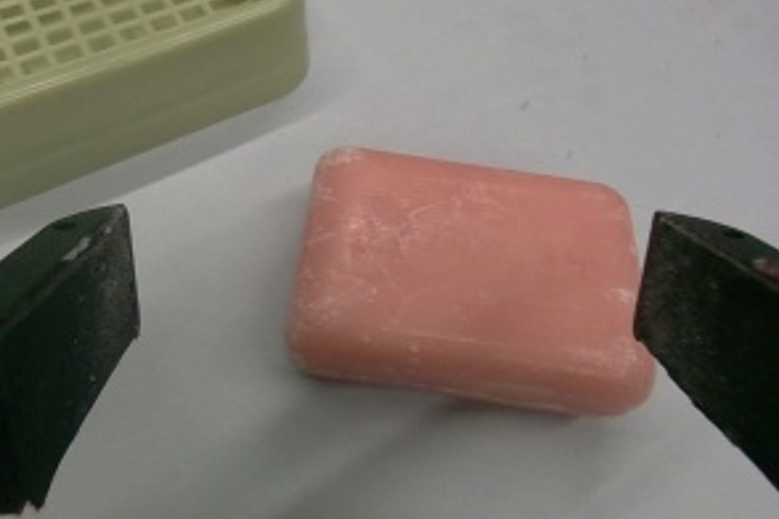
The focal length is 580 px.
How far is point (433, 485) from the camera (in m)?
0.126
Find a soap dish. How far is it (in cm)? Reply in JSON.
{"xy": [70, 22], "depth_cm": 17.3}
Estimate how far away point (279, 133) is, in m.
0.176
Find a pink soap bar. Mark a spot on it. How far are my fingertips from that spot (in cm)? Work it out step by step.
Where the fingertips would meet: at (377, 239), depth ≈ 11.4 cm
Pink soap bar: at (470, 274), depth ≈ 12.4 cm
Ahead = object depth - fingertip depth = 12.4 - 11.4 = 1.0 cm
Right of the fingertips ≈ 2.1 cm
Down from the fingertips ≈ 0.8 cm
Straight-line distance = √(ahead² + right² + down²) = √(1.0² + 2.1² + 0.8²) = 2.5 cm
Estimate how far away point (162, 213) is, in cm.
15.9
